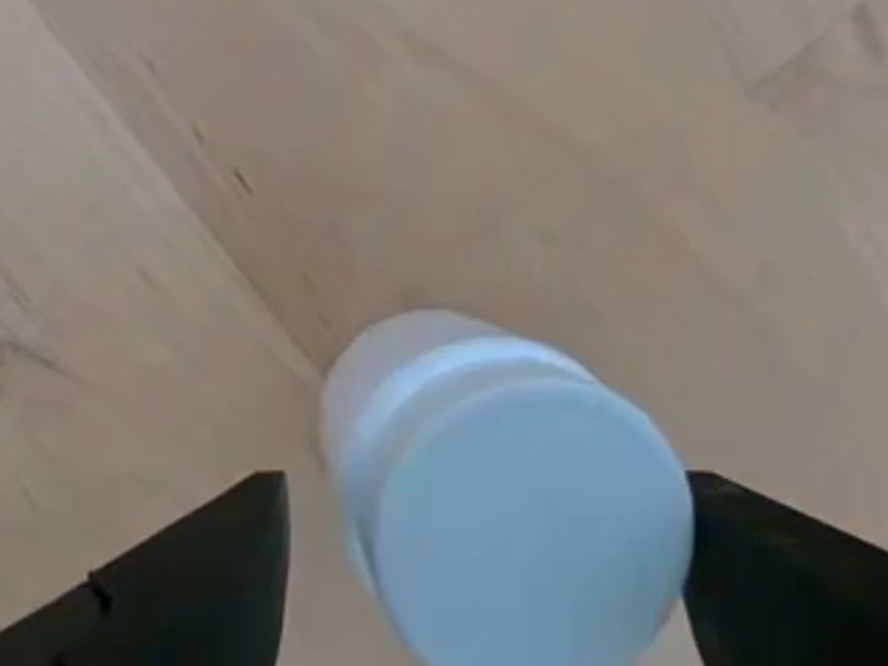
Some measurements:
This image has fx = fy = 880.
In this image, the depth of the white round cap at (530, 526) is roughly 90 millimetres.
Taken left-right from the claw, the white round cap at (530, 526) is located 4 millimetres to the right.
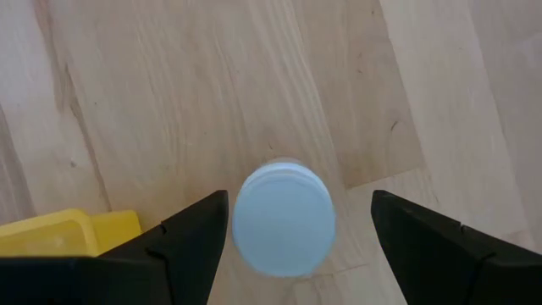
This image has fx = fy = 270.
In this image, the depth of the white round cap at (283, 211) is roughly 98 millimetres.
Taken left-right from the claw, the white round cap at (283, 211) is located 7 millimetres to the left.
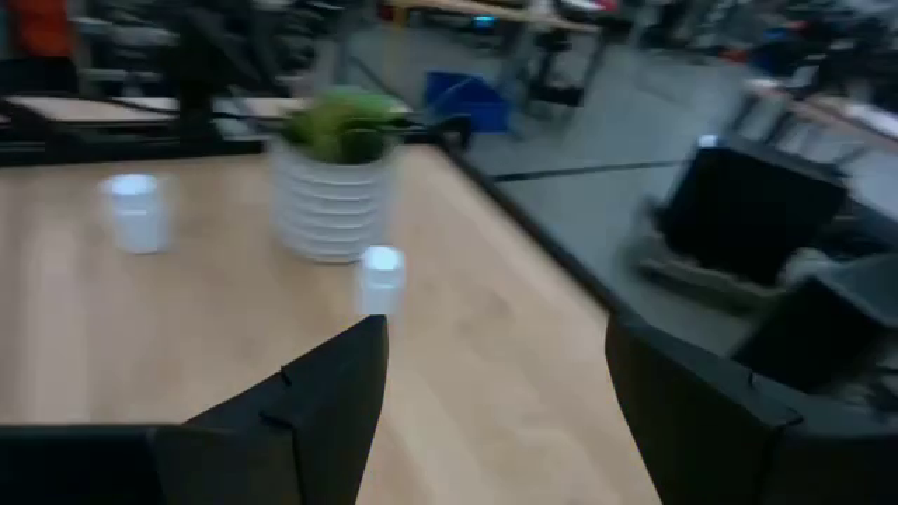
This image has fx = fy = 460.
In this image, the depth of the potted plant at (331, 146) is roughly 431 millimetres.
Taken left-right from the claw, the potted plant at (331, 146) is located 125 millimetres to the left.
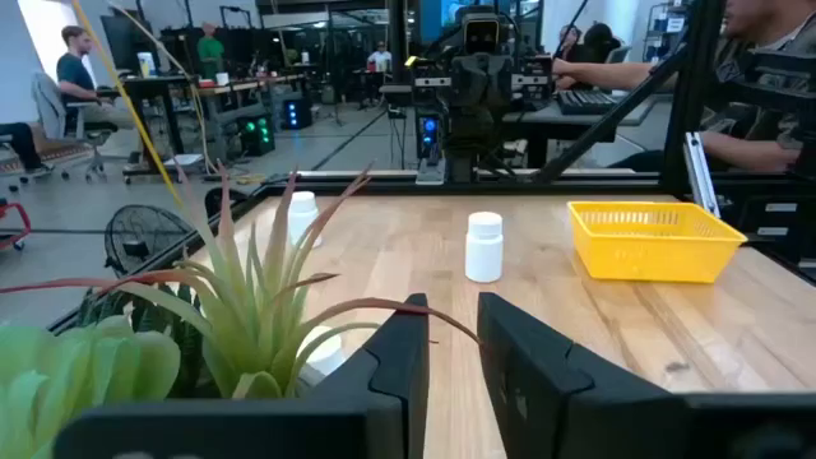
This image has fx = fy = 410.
In this image, the depth of the bottle at (486, 237) is roughly 442 millimetres.
Taken left-right from the claw, the bottle at (486, 237) is located 69 millimetres to the right.
